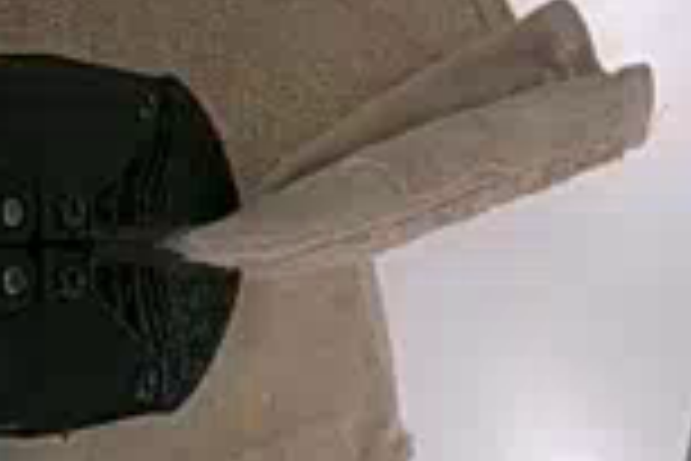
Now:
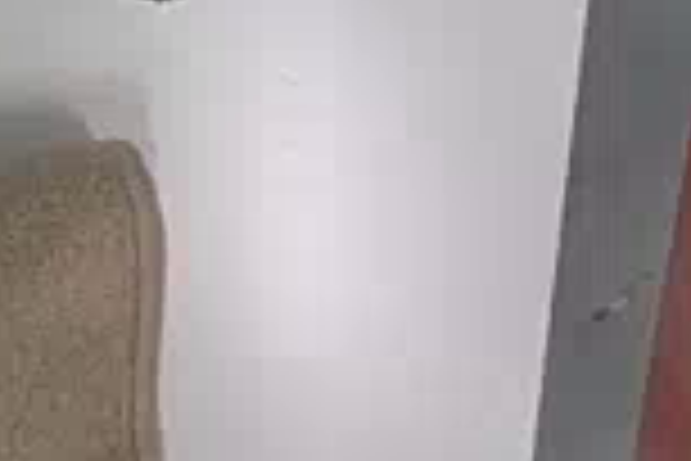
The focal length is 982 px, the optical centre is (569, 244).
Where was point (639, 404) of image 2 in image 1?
out of view
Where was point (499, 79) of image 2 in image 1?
out of view
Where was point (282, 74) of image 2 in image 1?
out of view
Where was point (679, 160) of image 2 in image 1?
out of view
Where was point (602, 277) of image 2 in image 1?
out of view
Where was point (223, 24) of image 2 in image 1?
out of view
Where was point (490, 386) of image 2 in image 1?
out of view
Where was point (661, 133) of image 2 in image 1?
out of view
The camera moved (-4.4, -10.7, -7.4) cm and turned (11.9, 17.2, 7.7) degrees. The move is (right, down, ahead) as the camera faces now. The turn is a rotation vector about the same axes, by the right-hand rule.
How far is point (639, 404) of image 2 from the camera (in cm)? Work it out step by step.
Match in image 1: out of view, so can't triangulate
Estimated depth ~ 283.5 cm
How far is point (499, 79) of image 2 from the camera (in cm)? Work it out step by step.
Match in image 1: out of view, so can't triangulate
Estimated depth ~ 45.9 cm
